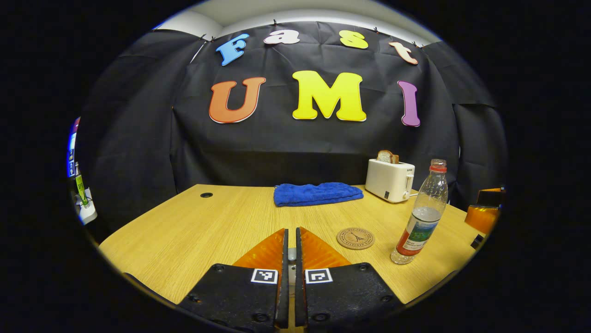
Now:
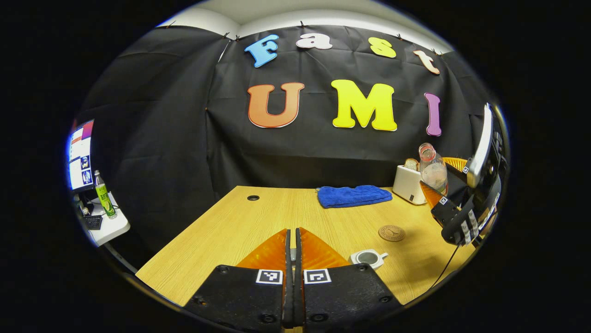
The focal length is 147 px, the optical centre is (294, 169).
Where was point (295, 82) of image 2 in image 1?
[257, 76]
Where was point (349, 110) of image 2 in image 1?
[311, 101]
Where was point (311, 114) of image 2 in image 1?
[271, 107]
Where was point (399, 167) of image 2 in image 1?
[371, 161]
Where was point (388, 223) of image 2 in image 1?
[352, 225]
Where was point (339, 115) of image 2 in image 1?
[300, 106]
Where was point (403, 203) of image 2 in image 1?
[377, 202]
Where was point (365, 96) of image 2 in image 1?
[329, 86]
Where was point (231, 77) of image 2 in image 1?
[199, 76]
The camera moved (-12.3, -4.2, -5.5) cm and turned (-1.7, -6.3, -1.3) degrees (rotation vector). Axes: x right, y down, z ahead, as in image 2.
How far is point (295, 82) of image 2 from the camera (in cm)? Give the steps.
Match in image 1: (257, 76)
Lens distortion: too large to triangulate
Estimated depth: about 70.0 cm
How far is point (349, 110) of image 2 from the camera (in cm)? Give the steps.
Match in image 1: (311, 101)
Lens distortion: too large to triangulate
Estimated depth: about 65.7 cm
